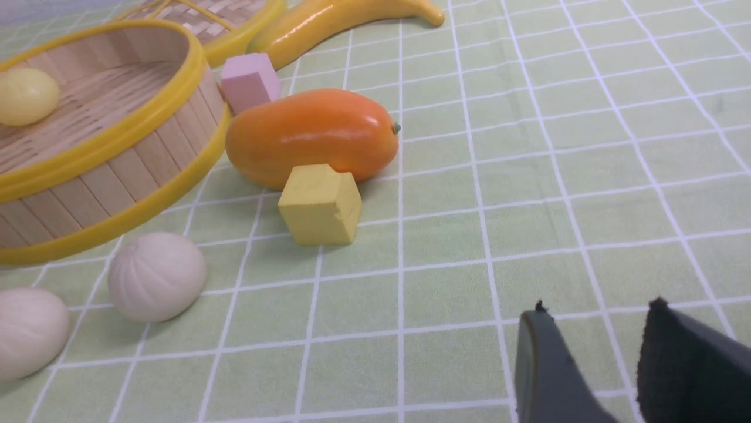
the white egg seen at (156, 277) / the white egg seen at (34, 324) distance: 2.9 inches
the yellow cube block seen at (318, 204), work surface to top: 1.4 inches
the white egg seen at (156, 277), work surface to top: 1.6 inches
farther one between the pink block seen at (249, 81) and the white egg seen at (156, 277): The pink block
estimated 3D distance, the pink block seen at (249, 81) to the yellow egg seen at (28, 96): 7.4 inches
